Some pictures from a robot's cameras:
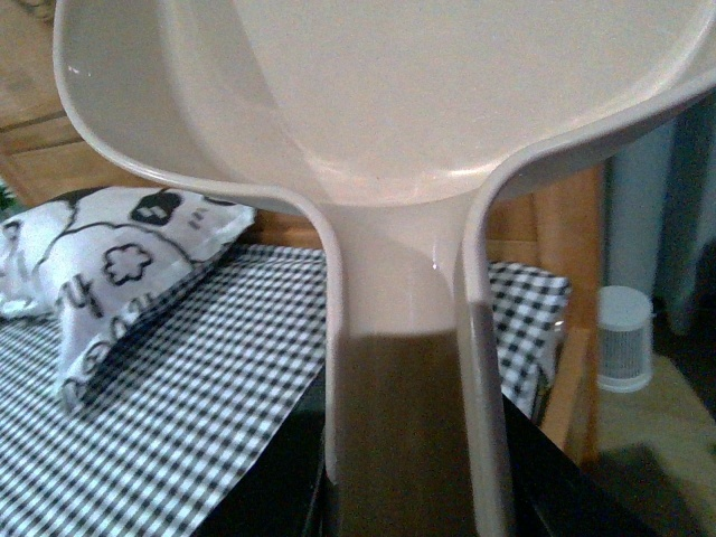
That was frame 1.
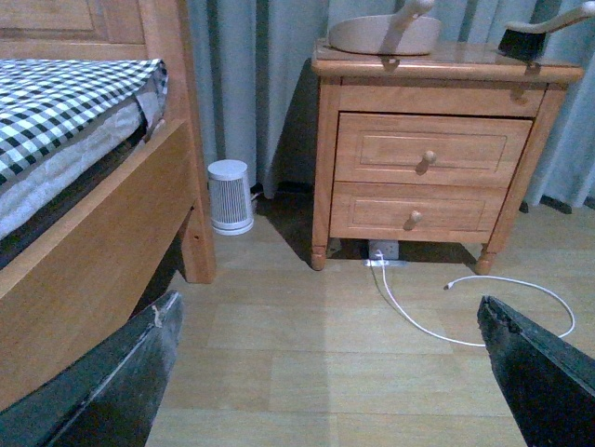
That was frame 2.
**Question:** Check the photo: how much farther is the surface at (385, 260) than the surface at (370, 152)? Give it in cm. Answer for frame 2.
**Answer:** About 22.2cm

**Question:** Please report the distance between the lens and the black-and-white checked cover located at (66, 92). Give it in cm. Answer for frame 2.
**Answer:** About 41.8cm

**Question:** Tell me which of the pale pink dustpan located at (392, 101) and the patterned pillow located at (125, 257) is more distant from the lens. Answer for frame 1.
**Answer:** The patterned pillow

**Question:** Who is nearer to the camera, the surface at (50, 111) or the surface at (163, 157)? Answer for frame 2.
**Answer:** The surface at (50, 111)

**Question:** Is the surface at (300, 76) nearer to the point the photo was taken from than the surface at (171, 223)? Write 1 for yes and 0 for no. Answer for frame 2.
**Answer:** 0

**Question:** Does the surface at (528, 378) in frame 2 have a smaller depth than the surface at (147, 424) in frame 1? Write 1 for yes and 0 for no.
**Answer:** 1

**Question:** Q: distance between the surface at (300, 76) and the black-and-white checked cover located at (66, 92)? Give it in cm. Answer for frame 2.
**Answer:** About 72.8cm

